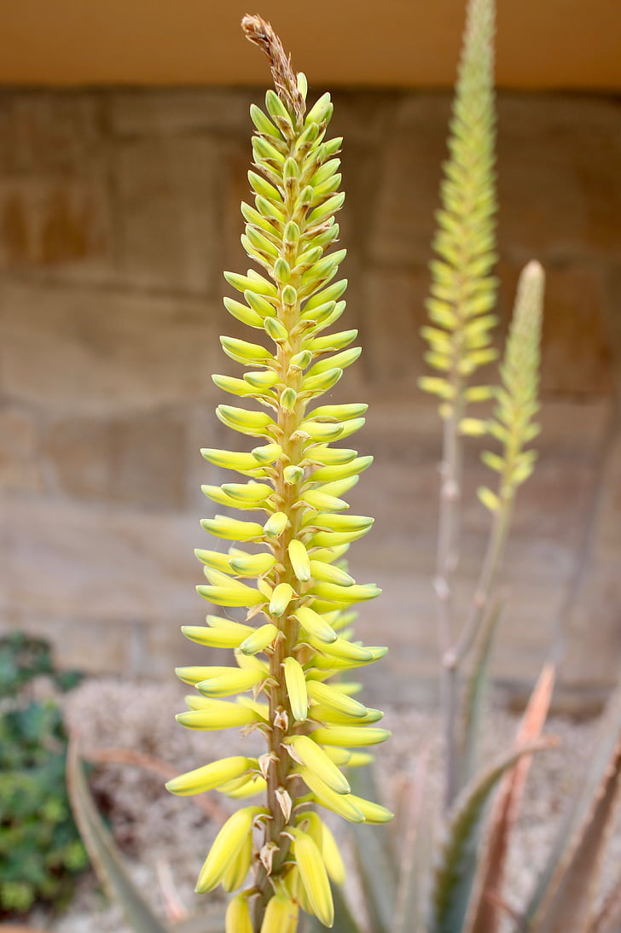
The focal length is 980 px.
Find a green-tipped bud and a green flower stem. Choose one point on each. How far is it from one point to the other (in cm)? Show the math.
Green-tipped bud: pixel (210, 775), depth: about 29.2 cm
Green flower stem: pixel (288, 574), depth: about 28.3 cm
Gap in the image plane: about 6.5 cm
Depth gap = 29.2 - 28.3 = 0.9 cm
Straight-line distance = sqrt(gap in the image plane^2 + depth gap^2) = sqrt(6.5^2 + 0.9^2) = 6.6 cm
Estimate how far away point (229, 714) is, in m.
0.290
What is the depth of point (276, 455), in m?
0.271
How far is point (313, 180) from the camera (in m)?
0.264
